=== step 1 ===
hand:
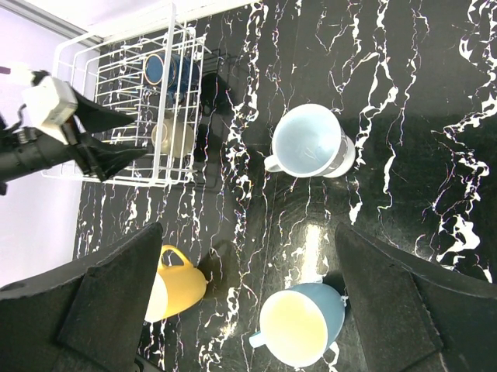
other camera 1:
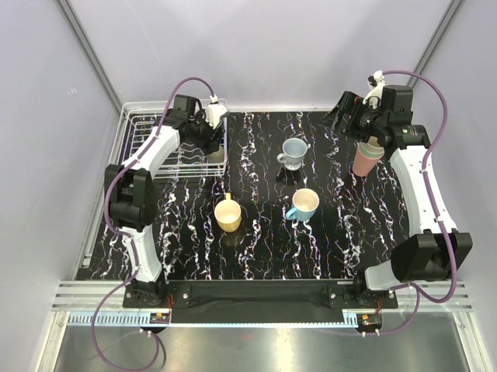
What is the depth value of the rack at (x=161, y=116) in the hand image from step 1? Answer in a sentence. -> The distance between the lens and the rack at (x=161, y=116) in the hand image from step 1 is 47.8 cm.
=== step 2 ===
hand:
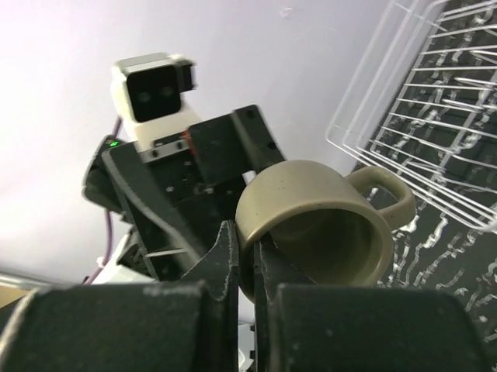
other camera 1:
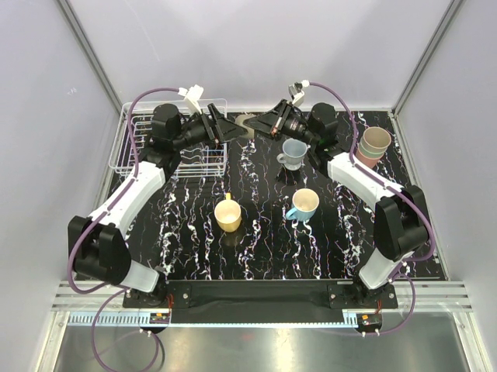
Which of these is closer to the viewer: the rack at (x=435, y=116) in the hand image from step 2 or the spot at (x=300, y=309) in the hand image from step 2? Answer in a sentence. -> Of the rack at (x=435, y=116) in the hand image from step 2 and the spot at (x=300, y=309) in the hand image from step 2, nearest the camera position is the spot at (x=300, y=309) in the hand image from step 2.
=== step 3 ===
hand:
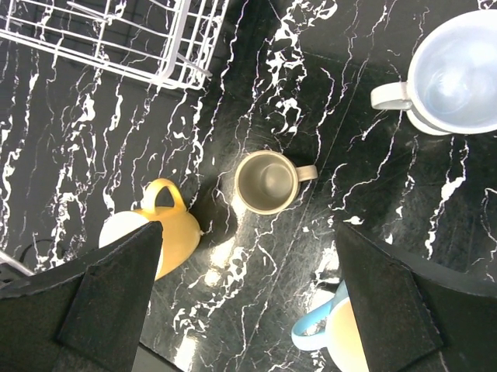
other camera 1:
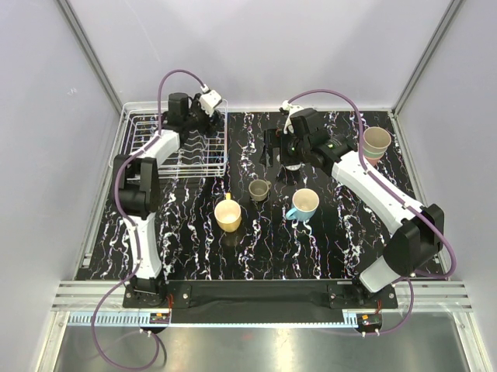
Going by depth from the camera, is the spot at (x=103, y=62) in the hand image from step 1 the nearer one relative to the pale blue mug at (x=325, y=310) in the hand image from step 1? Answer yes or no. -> No.
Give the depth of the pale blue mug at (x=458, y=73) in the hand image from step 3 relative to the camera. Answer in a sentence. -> From the lens, the pale blue mug at (x=458, y=73) in the hand image from step 3 is about 27.0 cm away.
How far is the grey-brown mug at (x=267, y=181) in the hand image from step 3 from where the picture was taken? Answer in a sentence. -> The z-distance from the camera to the grey-brown mug at (x=267, y=181) in the hand image from step 3 is 36.7 cm.
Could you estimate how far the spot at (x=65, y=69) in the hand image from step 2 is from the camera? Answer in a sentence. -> From the lens, the spot at (x=65, y=69) in the hand image from step 2 is about 61.0 cm away.
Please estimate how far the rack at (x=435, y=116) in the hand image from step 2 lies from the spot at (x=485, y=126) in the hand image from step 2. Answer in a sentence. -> The 3D distance between the rack at (x=435, y=116) in the hand image from step 2 and the spot at (x=485, y=126) in the hand image from step 2 comes to 10.1 cm.
